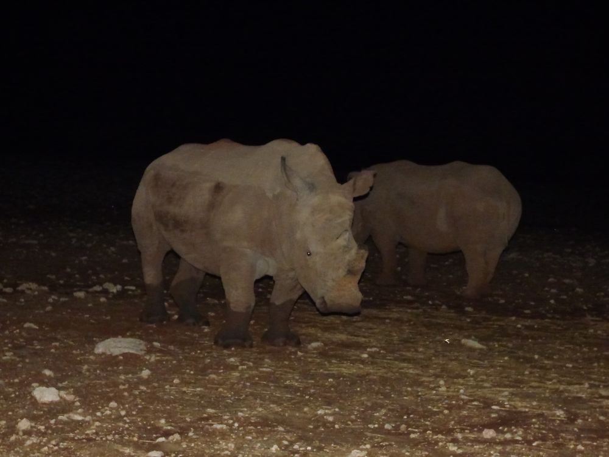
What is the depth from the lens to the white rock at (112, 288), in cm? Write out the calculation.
Opposite edges: (102, 285), (121, 290)
True size across the view ≈ 22.4 cm
Size in pixels = √((121 - 102)² + (290 - 285)²) = 20 px
Focal length ≈ 990 px
Distance from the camera = focal length · true size / size in pixels = 990 · 22.4 / 20 = 1108.8 cm
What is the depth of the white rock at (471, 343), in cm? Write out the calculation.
Opposite edges: (460, 340), (486, 347)
True size across the view ≈ 24.1 cm
Size in pixels = √((486 - 460)² + (347 - 340)²) = 27 px
Distance from the camera = focal length · true size / size in pixels = 990 · 24.1 / 27 = 883.7 cm
